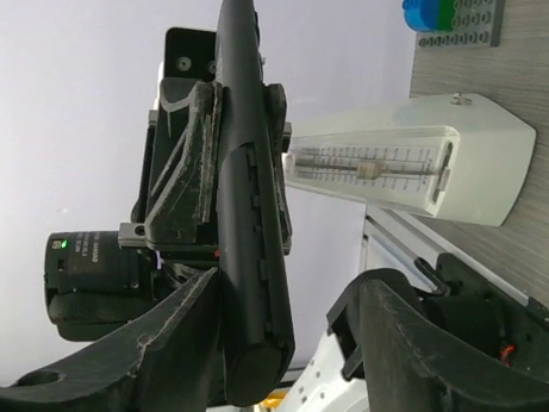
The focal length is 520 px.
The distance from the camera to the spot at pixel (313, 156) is 0.408 m.
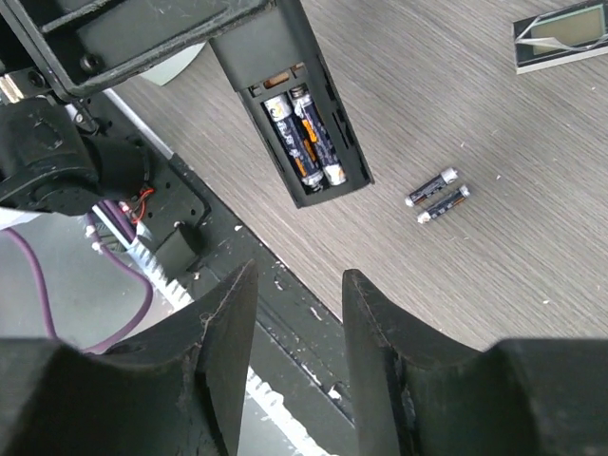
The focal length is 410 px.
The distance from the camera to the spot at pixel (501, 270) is 0.300 m.
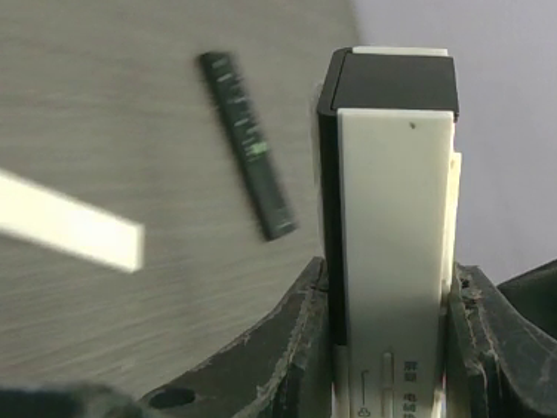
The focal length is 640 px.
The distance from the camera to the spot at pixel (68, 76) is 0.395 m.
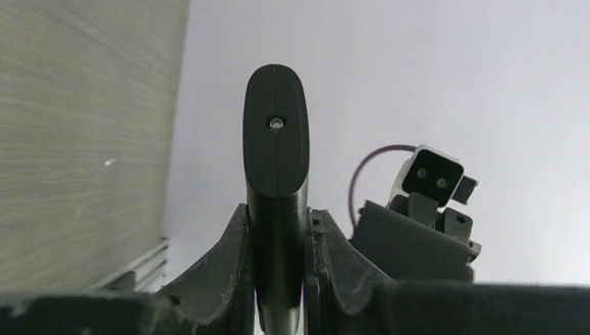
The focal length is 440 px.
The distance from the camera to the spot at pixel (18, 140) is 0.354 m.
